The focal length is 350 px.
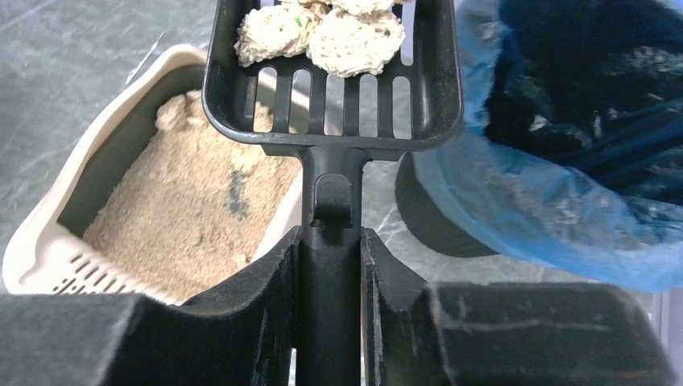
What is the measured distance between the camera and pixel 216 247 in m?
0.441

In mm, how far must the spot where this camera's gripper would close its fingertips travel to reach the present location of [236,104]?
70

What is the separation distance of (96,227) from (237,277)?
0.447 meters

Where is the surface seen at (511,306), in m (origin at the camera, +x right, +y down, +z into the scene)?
(0.016, 0.011, 0.034)

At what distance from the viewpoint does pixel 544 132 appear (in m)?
0.427

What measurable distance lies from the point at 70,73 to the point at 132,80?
0.292ft

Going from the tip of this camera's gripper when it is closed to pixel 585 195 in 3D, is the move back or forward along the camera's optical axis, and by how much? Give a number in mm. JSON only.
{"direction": "forward", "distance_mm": 69}

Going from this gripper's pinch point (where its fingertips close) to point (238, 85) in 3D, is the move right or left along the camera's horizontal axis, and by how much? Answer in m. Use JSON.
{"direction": "left", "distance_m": 0.042}

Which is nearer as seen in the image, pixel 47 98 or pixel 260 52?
pixel 260 52

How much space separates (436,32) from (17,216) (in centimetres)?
55.3

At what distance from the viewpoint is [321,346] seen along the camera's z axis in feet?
0.371

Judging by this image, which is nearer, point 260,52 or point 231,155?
point 260,52

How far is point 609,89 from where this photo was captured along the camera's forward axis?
0.346 m

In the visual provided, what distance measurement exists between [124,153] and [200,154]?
88 millimetres

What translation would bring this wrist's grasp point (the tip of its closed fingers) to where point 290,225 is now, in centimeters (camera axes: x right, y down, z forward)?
(-5.4, 1.7, 21.5)

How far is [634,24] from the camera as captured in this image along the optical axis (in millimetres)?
302

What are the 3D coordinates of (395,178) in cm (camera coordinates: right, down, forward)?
(6.9, -1.9, 50.9)

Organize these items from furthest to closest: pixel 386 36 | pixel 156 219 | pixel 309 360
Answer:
pixel 156 219
pixel 386 36
pixel 309 360

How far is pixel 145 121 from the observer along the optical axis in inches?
17.30

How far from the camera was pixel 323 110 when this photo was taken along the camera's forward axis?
15.1 centimetres

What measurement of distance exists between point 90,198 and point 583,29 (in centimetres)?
55.5

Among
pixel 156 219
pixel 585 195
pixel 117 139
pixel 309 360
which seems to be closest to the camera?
pixel 309 360

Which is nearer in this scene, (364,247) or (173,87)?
(364,247)

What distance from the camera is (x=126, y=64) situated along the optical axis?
0.522 m

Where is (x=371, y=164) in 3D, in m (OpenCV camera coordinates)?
(0.035, -0.039, 0.512)

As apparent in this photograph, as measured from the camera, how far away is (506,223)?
24.4 cm

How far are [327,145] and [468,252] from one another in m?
0.338
